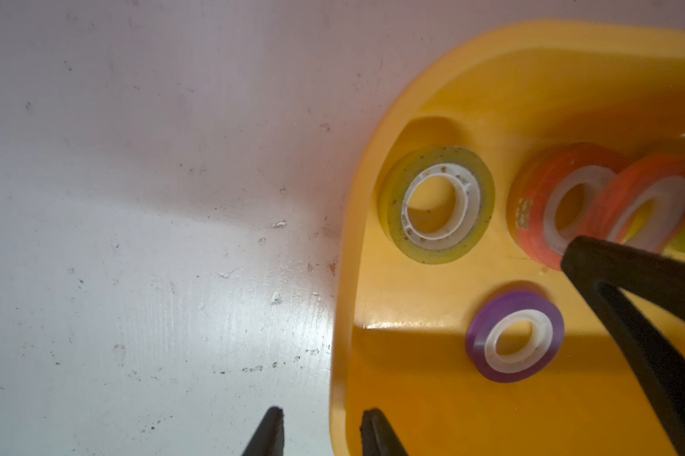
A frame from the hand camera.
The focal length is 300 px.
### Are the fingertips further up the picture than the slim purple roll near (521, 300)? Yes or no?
No.

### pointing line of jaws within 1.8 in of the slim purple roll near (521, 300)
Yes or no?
no

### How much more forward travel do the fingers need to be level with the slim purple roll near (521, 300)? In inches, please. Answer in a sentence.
In the gripper's forward direction, the gap from the tips to the slim purple roll near (521, 300) measures 2.8 in.

